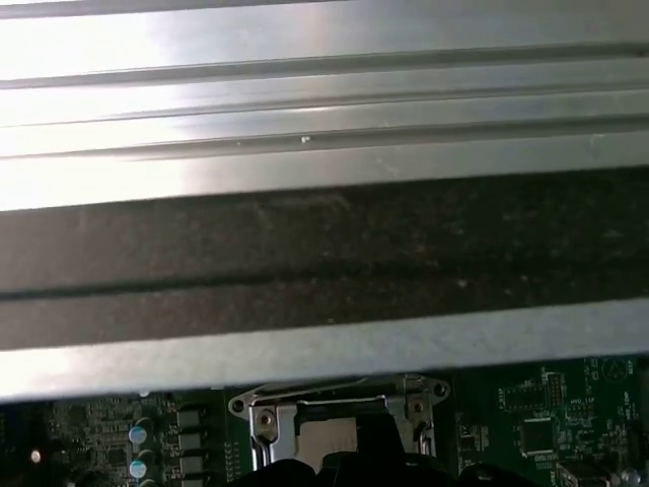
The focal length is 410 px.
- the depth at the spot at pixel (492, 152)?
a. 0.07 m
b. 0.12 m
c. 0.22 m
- c. 0.22 m
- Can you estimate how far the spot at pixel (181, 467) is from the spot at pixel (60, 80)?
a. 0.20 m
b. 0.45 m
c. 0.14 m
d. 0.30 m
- a. 0.20 m
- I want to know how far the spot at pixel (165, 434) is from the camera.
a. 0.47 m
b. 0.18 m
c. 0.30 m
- b. 0.18 m
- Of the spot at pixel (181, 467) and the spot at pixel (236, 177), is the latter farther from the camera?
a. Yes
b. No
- a. Yes
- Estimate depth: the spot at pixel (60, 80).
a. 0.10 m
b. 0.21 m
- b. 0.21 m
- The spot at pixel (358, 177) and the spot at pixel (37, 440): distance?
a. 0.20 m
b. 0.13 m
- a. 0.20 m
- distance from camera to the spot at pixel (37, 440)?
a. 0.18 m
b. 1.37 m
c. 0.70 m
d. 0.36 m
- a. 0.18 m
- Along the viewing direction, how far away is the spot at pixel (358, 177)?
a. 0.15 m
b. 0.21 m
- b. 0.21 m
